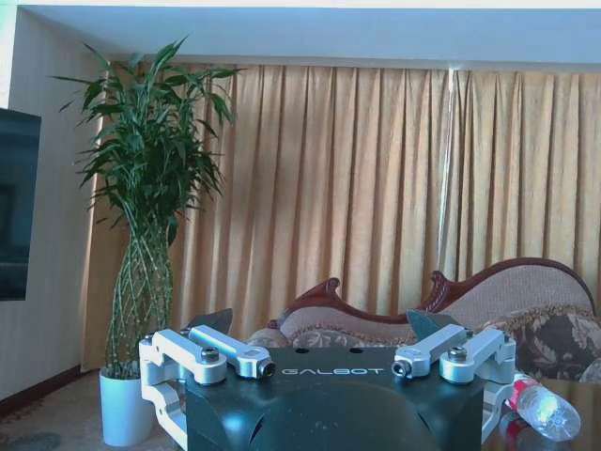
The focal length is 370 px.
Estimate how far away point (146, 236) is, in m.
1.97
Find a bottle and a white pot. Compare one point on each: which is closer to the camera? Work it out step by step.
Bottle: at (546, 411), depth ~ 54.7 cm
White pot: at (128, 415), depth ~ 185.2 cm
Compare the depths: 54.7 < 185.2
Closer: bottle
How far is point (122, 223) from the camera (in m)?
2.64
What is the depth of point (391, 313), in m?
2.51
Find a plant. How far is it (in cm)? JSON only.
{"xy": [153, 166], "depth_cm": 190.9}
